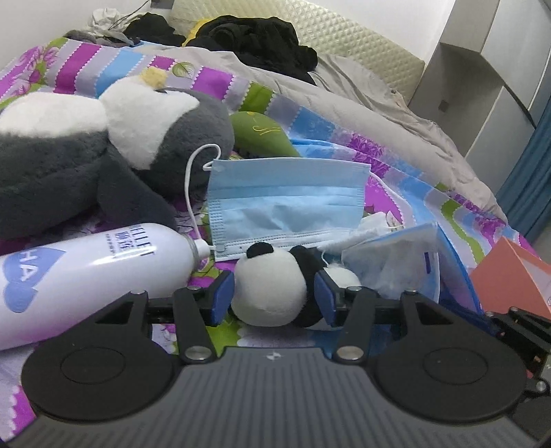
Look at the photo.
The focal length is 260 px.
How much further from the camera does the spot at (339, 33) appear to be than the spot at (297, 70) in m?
0.646 m
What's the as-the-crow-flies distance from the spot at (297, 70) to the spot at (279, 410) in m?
0.849 m
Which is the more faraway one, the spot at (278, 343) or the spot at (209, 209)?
the spot at (209, 209)
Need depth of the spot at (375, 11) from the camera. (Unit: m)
1.297 m
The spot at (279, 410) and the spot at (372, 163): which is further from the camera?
the spot at (372, 163)
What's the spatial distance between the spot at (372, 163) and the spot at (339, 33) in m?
1.471 m
